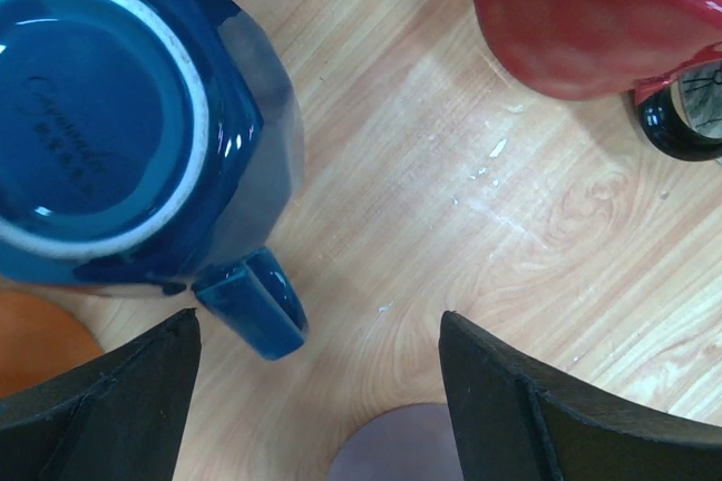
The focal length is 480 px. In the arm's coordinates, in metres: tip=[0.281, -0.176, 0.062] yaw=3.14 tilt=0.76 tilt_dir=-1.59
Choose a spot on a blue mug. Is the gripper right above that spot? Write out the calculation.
Blue mug: at (99, 115)
Spot straight below the gripper: (315, 288)
Error right in the image ≈ -0.038 m
Error up in the image ≈ 0.051 m
Image right, in the arm's axes = (cos(yaw), sin(yaw)) = (cos(3.14), sin(3.14)) = (-1.000, 0.002)
Image up, in the arm's axes = (-sin(yaw), cos(yaw)) = (-0.002, -1.000)
Move = error right × image right + error up × image up = -0.038 × (-1.000, 0.002) + 0.051 × (-0.002, -1.000) = (0.038, -0.051) m
Goal = tip + move = (0.281, -0.176) + (0.038, -0.051) = (0.319, -0.227) m
Length of the move = √(0.038² + (-0.051)²) = 0.064 m
Lined up (within 0.02 m)? 0.064 ≥ 0.02, so no
